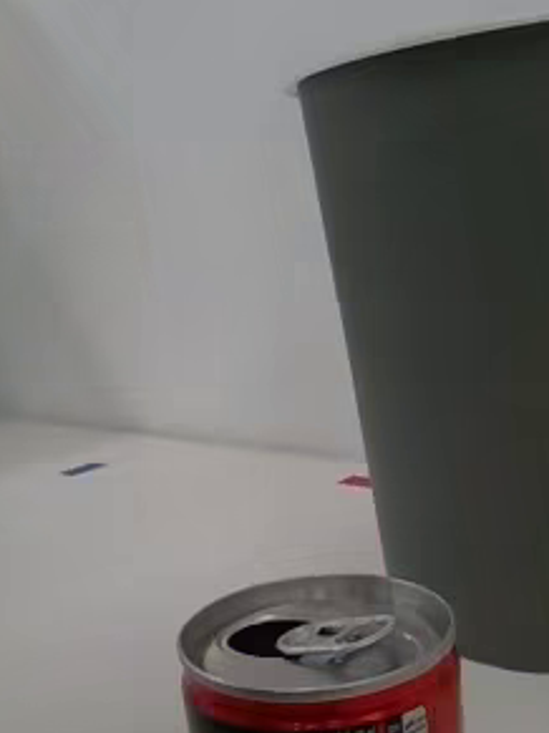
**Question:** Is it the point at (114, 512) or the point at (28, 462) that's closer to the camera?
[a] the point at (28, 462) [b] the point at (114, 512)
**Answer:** [b]

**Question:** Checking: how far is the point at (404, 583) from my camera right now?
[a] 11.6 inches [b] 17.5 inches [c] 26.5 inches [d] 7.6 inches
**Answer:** [d]

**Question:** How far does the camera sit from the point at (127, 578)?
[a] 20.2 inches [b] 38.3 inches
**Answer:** [a]

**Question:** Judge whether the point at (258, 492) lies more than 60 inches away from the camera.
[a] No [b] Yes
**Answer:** [a]

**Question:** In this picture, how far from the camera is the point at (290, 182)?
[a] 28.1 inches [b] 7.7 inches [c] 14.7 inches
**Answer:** [a]

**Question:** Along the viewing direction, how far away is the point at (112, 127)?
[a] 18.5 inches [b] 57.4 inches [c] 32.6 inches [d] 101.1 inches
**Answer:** [c]

